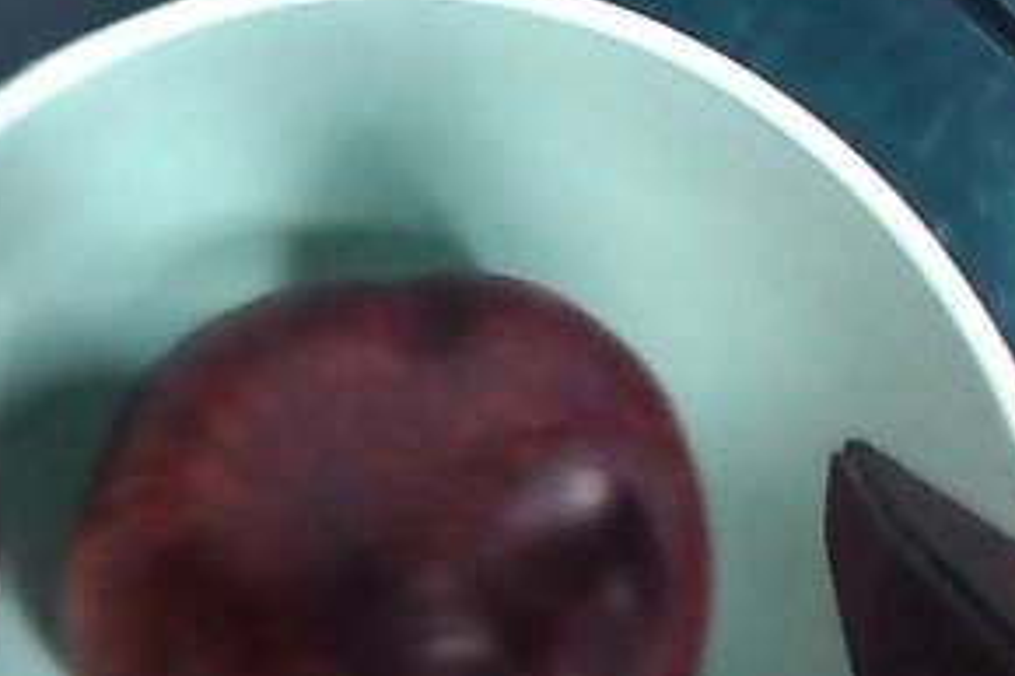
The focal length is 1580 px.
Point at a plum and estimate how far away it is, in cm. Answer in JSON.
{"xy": [397, 586], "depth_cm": 13.2}
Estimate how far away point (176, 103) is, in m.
0.159
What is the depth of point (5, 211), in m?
0.152
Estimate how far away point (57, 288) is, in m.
0.171
